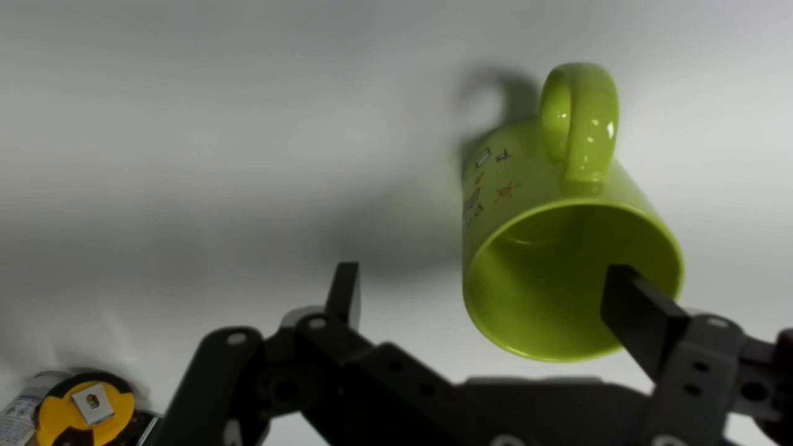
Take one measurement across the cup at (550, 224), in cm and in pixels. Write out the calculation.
Physical span ≈ 12.3 cm
Endpoints: (511, 124), (603, 355)
Span in the image = √((603 - 511)² + (355 - 124)²) = 249 px
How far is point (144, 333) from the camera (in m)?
0.378
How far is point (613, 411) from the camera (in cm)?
8.8
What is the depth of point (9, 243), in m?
0.340
